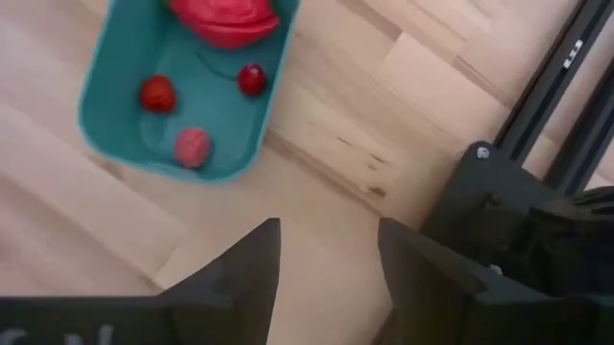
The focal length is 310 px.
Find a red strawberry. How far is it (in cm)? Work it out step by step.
Position in the image: (158, 97)
Edge pixels: (158, 75), (158, 112)
Size in the image = 112 - 75 = 37 px
True size: about 2.6 cm
Distance from the camera = focal length * true size / size in the image = 310 * 2.6 / 37 = 21.8 cm
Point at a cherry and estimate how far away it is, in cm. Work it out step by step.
Position in the image: (252, 76)
Edge pixels: (239, 86), (265, 73)
Size in the image = sqrt((265 - 239)^2 + (86 - 73)^2) = 29 px
True size: about 2.1 cm
Distance from the camera = focal length * true size / size in the image = 310 * 2.1 / 29 = 22.4 cm
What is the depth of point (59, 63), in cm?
23.4
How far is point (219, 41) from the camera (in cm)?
21.7
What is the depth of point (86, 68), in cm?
23.6
